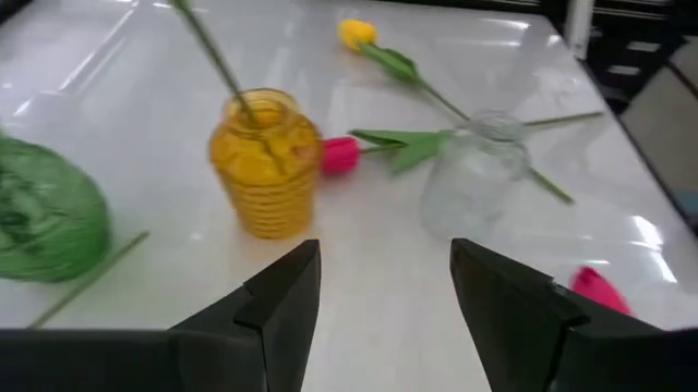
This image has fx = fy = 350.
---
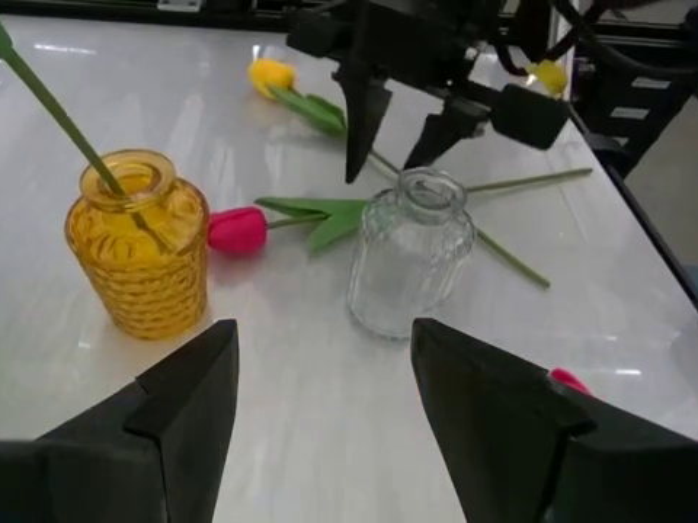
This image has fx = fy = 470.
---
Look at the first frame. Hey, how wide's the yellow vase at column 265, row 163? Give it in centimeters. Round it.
The real width of the yellow vase at column 265, row 163 is roughly 7 cm.
